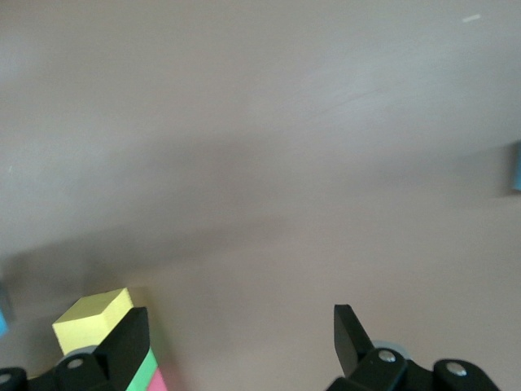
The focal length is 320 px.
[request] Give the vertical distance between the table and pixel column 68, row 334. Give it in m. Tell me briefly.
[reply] Its height is 0.061 meters.
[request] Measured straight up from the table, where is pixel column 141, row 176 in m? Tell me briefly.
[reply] It's 0.000 meters up.
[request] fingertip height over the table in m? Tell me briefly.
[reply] The drop is 0.223 meters.
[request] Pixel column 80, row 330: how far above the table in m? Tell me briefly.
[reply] It's 0.060 meters up.
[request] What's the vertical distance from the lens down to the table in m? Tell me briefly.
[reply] The camera is at 0.370 meters.
